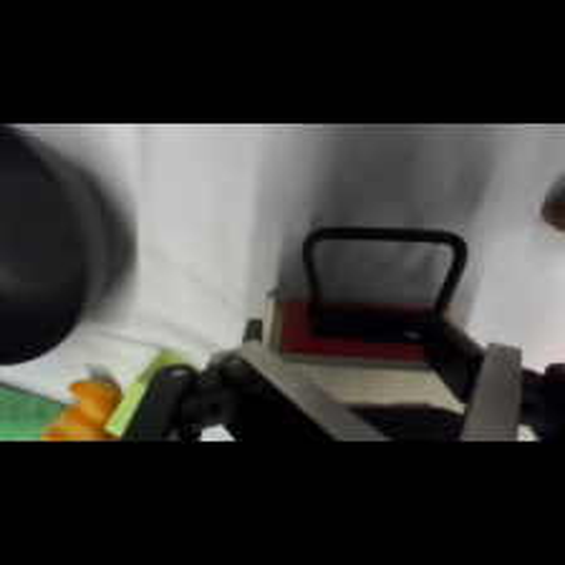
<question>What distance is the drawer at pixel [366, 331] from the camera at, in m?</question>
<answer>~0.195 meters</answer>
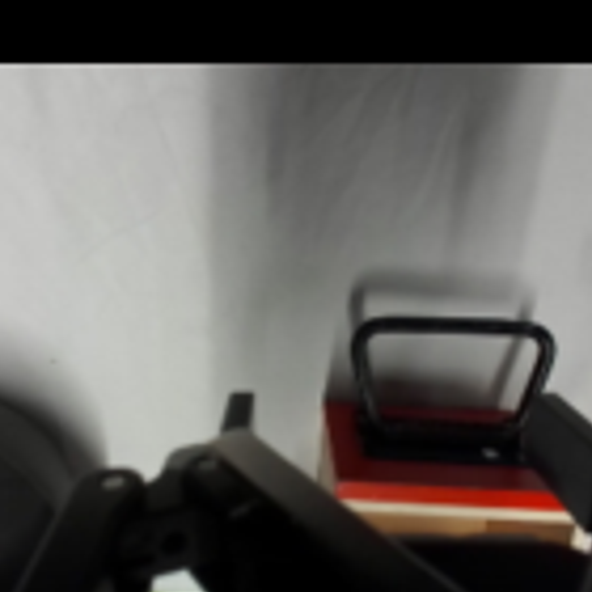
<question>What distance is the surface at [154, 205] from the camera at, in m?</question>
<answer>~0.268 meters</answer>
